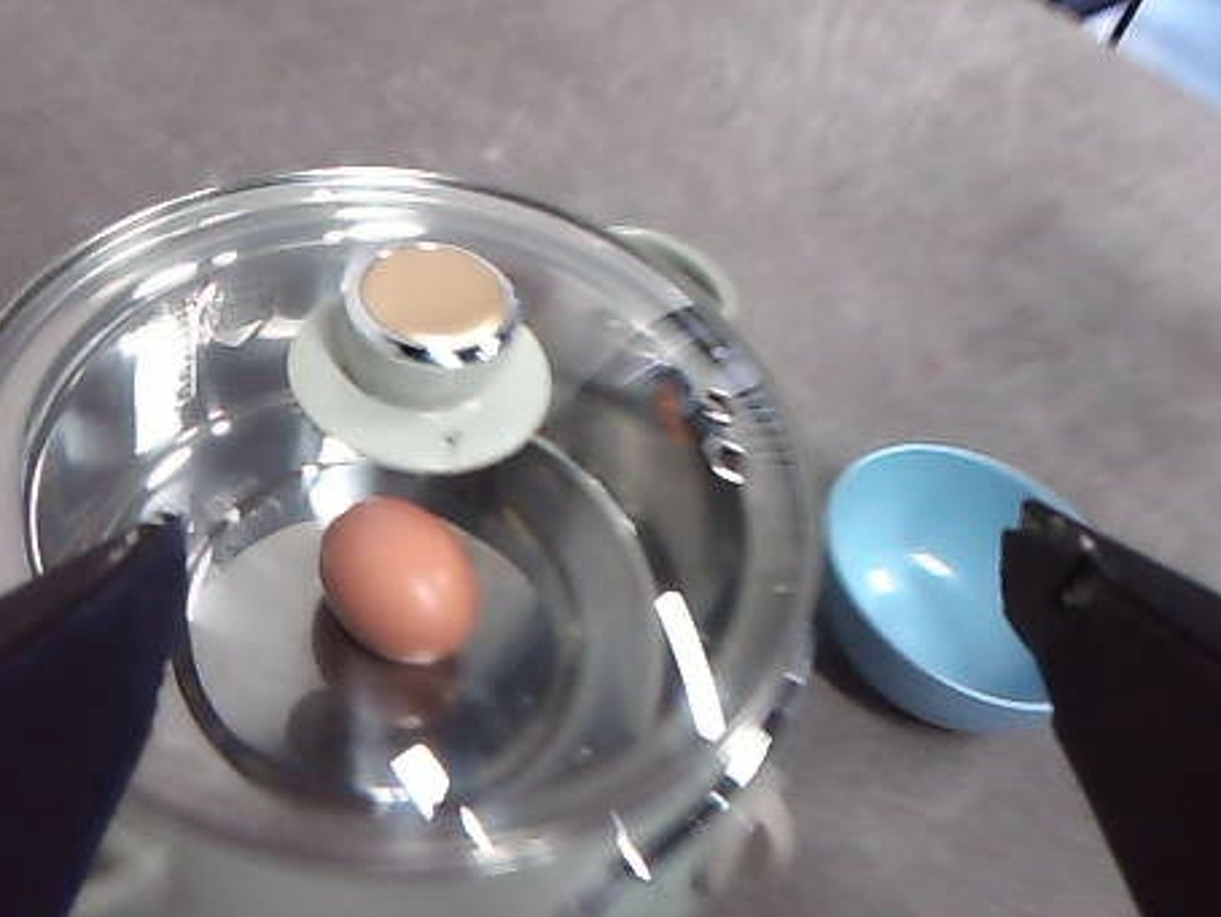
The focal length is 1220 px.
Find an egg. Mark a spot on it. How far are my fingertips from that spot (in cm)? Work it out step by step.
Where the fingertips would meet: pixel (600, 547), depth ≈ 13.3 cm
Egg: pixel (399, 574), depth ≈ 38.7 cm
Ahead = object depth - fingertip depth = 38.7 - 13.3 = 25.4 cm
Right of the fingertips ≈ -6.4 cm
Down from the fingertips ≈ 6.0 cm
Distance = √(ahead² + right² + down²) = √(25.4² + (-6.4)² + 6.0²) = 26.9 cm
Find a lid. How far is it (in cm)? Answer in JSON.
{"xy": [428, 356], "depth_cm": 31.6}
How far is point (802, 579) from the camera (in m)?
0.350
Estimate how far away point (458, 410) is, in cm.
33.1
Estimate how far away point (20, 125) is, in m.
0.631
